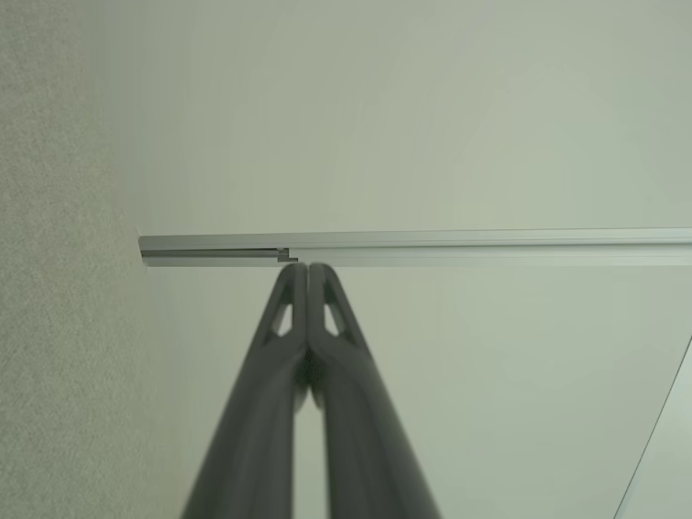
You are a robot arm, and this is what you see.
the spot at [38, 407] depth estimate	24 cm.
distance to the spot at [514, 423] minus distance to the spot at [85, 237]	66 cm.
the spot at [533, 291] depth value	82 cm.
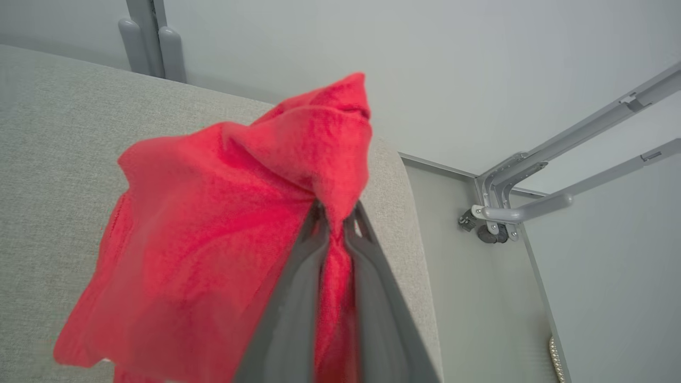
the spot at [52, 249] depth estimate	19 cm.
the spot at [508, 106] depth value	66 cm.
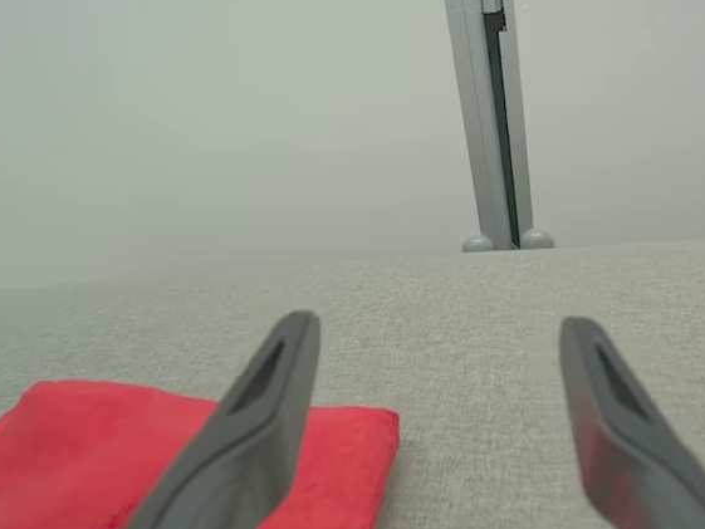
the spot at [553, 70] depth estimate	63 cm.
the spot at [329, 278] depth value	45 cm.
